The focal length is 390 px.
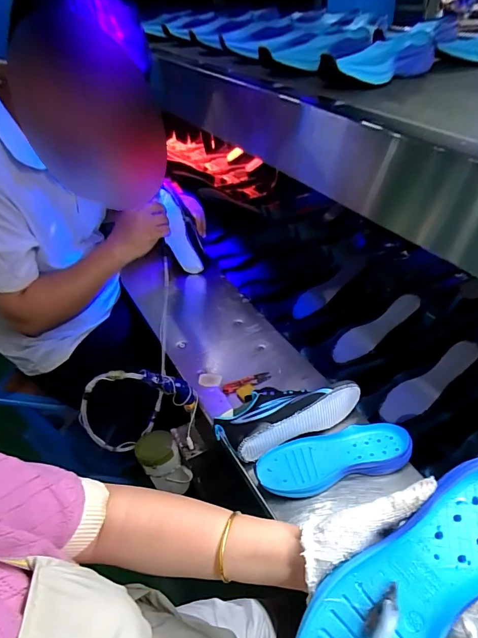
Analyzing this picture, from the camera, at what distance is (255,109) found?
2.368 feet

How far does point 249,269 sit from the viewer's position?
46.85 inches

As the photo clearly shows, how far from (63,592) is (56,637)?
0.03 metres

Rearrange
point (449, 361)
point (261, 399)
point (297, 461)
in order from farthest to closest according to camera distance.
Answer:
1. point (449, 361)
2. point (261, 399)
3. point (297, 461)

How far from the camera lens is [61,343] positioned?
3.436ft

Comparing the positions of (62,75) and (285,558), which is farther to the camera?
(62,75)

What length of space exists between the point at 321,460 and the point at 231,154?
5.518 feet

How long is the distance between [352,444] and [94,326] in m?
0.75

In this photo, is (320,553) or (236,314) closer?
(320,553)

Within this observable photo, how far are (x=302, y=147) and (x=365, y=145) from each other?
132 mm

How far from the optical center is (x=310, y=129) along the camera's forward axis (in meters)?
0.60

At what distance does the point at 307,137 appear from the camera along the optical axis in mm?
605

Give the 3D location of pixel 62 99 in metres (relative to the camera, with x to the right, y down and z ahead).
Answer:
(-0.334, -0.397, 0.970)

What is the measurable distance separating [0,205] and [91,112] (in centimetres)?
28.4

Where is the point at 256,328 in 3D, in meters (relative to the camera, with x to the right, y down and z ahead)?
(0.052, 0.044, 0.918)

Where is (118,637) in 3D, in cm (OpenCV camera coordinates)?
(-7.5, 20.0, 20.9)

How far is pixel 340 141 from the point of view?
1.812 ft

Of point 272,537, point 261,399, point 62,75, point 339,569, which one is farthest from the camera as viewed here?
point 62,75

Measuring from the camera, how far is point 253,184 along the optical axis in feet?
6.01

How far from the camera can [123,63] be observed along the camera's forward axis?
0.85 m

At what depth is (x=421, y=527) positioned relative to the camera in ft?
0.85

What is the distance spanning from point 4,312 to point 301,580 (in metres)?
0.78

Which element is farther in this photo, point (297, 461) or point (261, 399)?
point (261, 399)
